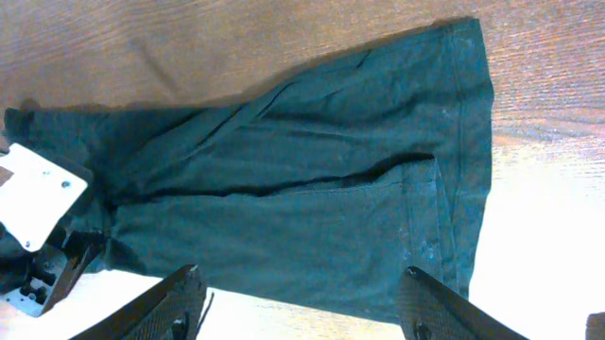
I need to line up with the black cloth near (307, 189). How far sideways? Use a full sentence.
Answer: The lateral move that lines the hand up with the black cloth near (307, 189) is 0.6 cm right.
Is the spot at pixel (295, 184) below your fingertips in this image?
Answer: No.
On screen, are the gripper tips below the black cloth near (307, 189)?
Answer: Yes.
